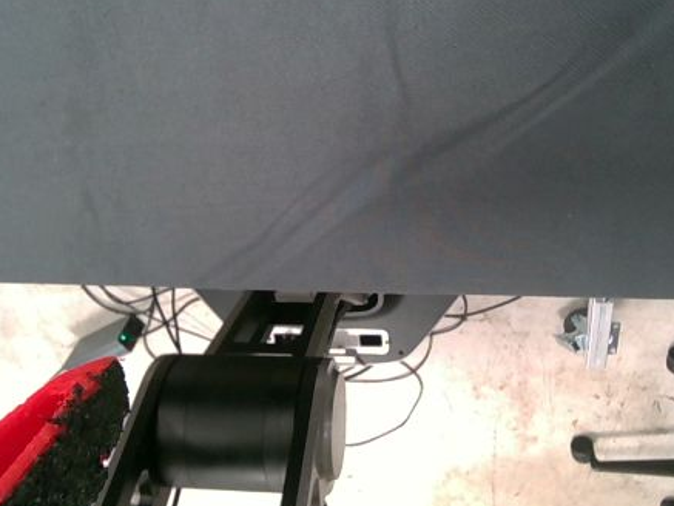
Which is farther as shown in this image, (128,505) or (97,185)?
(128,505)

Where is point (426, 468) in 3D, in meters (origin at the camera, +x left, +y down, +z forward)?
(-0.283, 0.676, 1.866)

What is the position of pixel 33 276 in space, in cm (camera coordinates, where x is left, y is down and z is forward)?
(12.6, 1.0, 25.1)

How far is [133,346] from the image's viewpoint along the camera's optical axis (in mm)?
1580

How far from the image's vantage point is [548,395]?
1.604 m

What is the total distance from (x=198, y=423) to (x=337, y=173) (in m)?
0.387

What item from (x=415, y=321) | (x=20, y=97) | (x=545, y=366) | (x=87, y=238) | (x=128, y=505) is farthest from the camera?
(x=545, y=366)

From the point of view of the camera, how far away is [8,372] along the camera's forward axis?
181.5 cm

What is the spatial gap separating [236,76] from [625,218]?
14.2 cm

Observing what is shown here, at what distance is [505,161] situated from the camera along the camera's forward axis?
19.8 centimetres

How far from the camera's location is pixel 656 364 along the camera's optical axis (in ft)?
4.879

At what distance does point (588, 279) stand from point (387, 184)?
86 millimetres

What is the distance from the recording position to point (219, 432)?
52.6 cm

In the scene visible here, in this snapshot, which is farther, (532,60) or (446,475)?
(446,475)

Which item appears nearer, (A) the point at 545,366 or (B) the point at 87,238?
(B) the point at 87,238

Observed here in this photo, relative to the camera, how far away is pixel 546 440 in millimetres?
1718

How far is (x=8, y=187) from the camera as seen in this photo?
227 millimetres

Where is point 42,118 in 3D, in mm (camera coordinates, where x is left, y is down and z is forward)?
(102, -47, 208)

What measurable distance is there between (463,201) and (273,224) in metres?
0.070

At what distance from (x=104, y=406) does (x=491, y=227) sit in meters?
0.157

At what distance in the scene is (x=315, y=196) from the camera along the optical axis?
0.704 ft

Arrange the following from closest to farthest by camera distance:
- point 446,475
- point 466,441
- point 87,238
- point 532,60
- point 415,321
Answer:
point 532,60, point 87,238, point 415,321, point 466,441, point 446,475

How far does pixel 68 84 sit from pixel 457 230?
143 mm
